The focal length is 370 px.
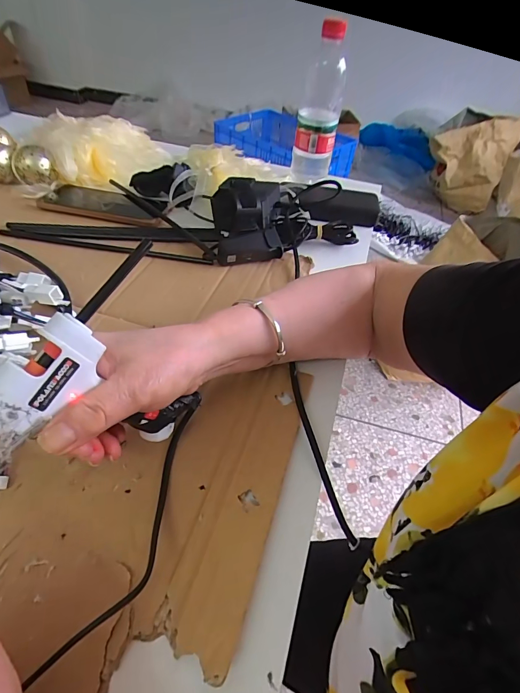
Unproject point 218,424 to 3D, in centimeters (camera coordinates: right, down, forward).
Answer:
(-3.3, 6.3, 29.8)

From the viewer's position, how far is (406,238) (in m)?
2.115

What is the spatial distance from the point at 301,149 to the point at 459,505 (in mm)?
563

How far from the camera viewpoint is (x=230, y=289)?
42.2cm

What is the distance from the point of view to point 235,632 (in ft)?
0.665

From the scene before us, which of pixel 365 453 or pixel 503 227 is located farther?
pixel 503 227

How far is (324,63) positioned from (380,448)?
1.031 meters

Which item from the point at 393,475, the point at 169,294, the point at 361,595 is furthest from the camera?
the point at 393,475

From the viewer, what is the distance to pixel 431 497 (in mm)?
236

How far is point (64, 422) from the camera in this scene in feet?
0.616

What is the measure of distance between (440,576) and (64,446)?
0.209 metres

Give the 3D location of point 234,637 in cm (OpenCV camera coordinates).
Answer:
(-1.4, 15.9, 20.1)

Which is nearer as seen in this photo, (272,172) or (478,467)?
(478,467)

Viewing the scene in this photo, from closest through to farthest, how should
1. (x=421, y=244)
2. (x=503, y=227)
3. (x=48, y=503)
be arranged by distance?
(x=48, y=503) → (x=503, y=227) → (x=421, y=244)

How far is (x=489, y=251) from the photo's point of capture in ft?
4.400

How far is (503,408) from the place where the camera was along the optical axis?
21.6cm

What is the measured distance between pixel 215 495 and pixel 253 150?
7.310 ft

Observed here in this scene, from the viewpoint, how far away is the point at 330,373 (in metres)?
0.350

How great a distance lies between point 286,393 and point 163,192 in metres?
0.405

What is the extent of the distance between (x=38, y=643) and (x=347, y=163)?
7.814 feet

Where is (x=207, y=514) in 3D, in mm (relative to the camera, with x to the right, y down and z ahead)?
(-35, 114, 250)

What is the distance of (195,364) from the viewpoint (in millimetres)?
239

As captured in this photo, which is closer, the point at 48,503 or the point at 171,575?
the point at 171,575
